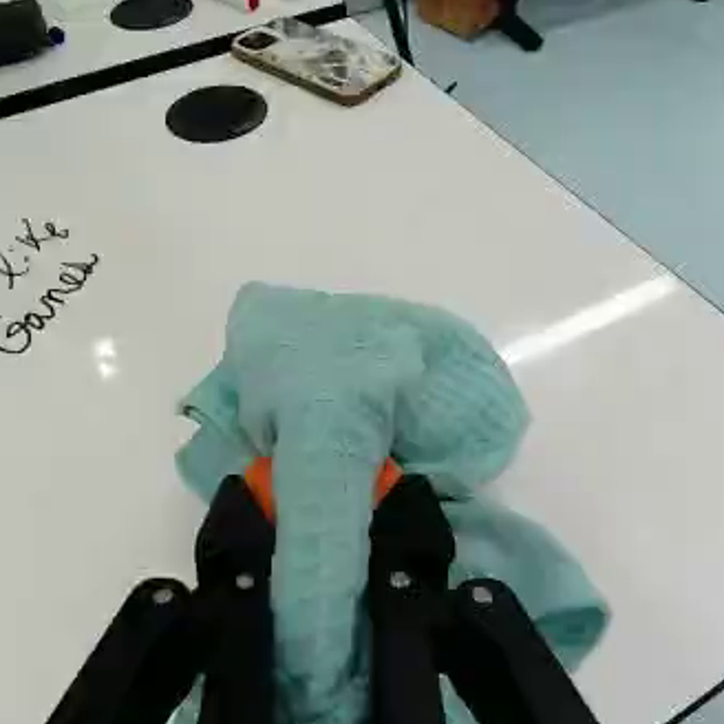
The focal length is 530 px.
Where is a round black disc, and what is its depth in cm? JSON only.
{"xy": [215, 115], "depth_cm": 45.8}
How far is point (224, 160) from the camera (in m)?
0.425
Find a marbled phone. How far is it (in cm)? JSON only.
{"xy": [316, 60], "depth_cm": 48.7}
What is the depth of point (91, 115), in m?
0.470
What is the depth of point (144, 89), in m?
0.491
